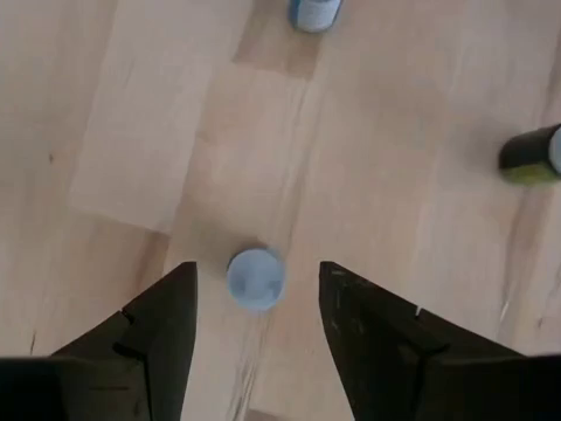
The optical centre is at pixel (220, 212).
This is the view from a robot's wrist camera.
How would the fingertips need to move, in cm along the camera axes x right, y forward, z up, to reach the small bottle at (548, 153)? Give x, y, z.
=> (8.8, 0.6, 3.6)
